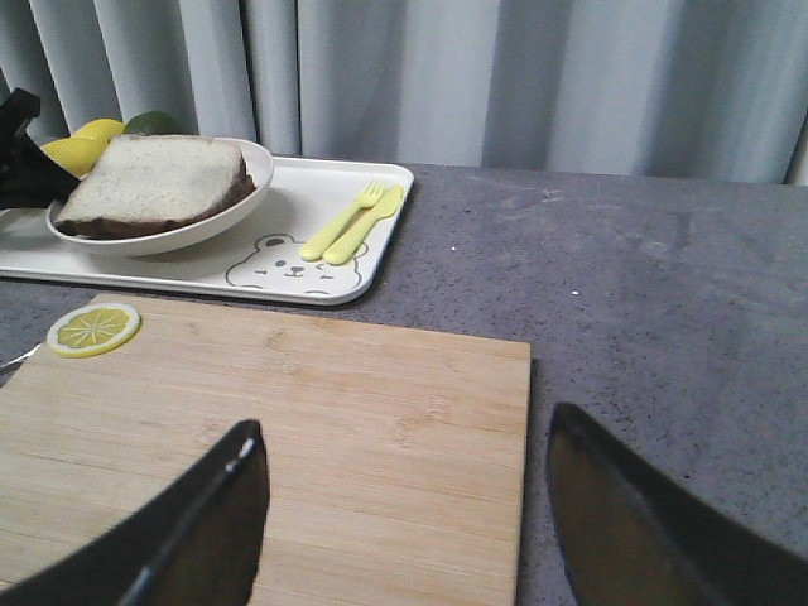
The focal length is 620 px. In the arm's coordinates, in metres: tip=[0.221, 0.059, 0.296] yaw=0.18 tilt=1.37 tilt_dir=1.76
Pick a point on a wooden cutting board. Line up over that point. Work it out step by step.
Wooden cutting board: at (397, 426)
Spot straight below the gripper: below the image
Error right in the image ≈ -0.015 m
Error up in the image ≈ 0.178 m
Image right, in the arm's axes = (cos(yaw), sin(yaw)) = (cos(0.18), sin(0.18)) = (0.984, 0.179)
Image up, in the arm's axes = (-sin(yaw), cos(yaw)) = (-0.179, 0.984)
Move = error right · image right + error up · image up = -0.015 · (0.984, 0.179) + 0.178 · (-0.179, 0.984) = (-0.047, 0.172) m
New position = tip + move = (0.221, 0.059) + (-0.047, 0.172) = (0.174, 0.231) m
Length of the move = √((-0.047)² + 0.172²) = 0.178 m
Lined up before the move (within 0.02 m)? 0.178 ≥ 0.02, so no
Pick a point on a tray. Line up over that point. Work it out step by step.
Tray: at (250, 261)
Spot straight below the gripper: below the image
Error right in the image ≈ -0.143 m
Error up in the image ≈ 0.386 m
Image right, in the arm's axes = (cos(yaw), sin(yaw)) = (cos(0.18), sin(0.18)) = (0.984, 0.179)
Image up, in the arm's axes = (-sin(yaw), cos(yaw)) = (-0.179, 0.984)
Move = error right · image right + error up · image up = -0.143 · (0.984, 0.179) + 0.386 · (-0.179, 0.984) = (-0.210, 0.354) m
New position = tip + move = (0.221, 0.059) + (-0.210, 0.354) = (0.011, 0.413) m
Length of the move = √((-0.210)² + 0.354²) = 0.412 m
Lined up before the move (within 0.02 m)? 0.412 ≥ 0.02, so no
